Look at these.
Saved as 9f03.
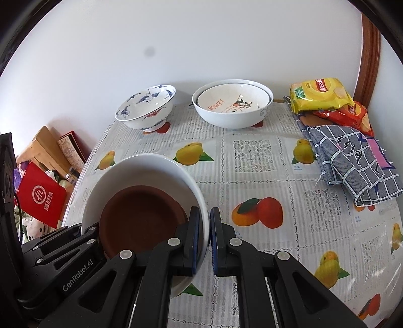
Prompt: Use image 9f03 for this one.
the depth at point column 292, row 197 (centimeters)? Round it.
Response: 23

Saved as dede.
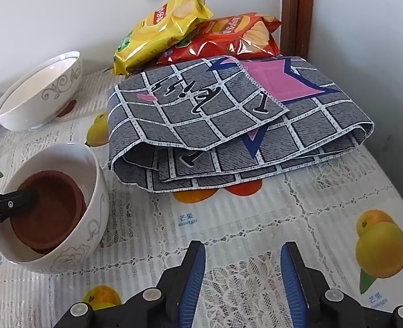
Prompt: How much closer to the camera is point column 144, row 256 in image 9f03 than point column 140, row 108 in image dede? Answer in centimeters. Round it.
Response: 18

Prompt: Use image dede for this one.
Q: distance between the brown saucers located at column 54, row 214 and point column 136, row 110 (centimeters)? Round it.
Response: 12

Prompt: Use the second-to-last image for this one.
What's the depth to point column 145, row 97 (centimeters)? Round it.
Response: 43

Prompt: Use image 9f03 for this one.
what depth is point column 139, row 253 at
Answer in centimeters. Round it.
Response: 7

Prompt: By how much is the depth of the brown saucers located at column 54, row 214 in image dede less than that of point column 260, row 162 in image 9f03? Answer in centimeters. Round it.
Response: 10

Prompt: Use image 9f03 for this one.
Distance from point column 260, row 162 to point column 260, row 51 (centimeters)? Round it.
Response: 33

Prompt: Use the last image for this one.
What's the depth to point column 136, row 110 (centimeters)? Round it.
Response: 24

